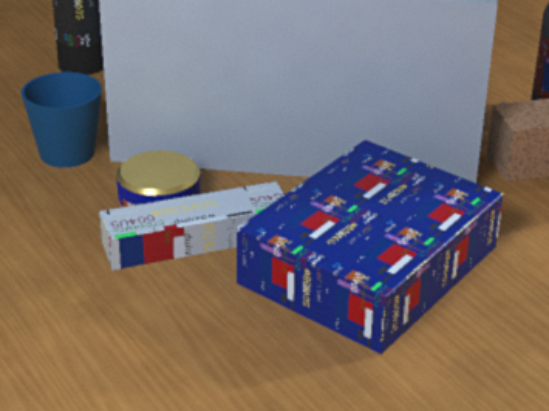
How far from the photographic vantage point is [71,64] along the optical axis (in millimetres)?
1469

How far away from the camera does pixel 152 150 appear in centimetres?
129.5

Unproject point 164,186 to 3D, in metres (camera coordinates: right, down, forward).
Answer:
(-0.110, -0.020, 1.204)

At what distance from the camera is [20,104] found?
4.638 ft

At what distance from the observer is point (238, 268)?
3.658 feet

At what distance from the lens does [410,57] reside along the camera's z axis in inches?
46.93

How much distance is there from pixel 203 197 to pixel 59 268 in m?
0.154

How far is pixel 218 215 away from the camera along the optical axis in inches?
45.55

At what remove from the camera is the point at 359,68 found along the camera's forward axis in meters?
1.207

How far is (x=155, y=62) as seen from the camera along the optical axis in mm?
1235

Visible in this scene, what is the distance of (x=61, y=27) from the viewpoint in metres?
1.447

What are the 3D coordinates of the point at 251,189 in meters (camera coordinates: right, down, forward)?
(-0.023, -0.016, 1.197)

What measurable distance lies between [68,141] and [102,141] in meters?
0.076

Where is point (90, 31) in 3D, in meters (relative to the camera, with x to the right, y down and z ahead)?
(-0.223, -0.212, 1.449)
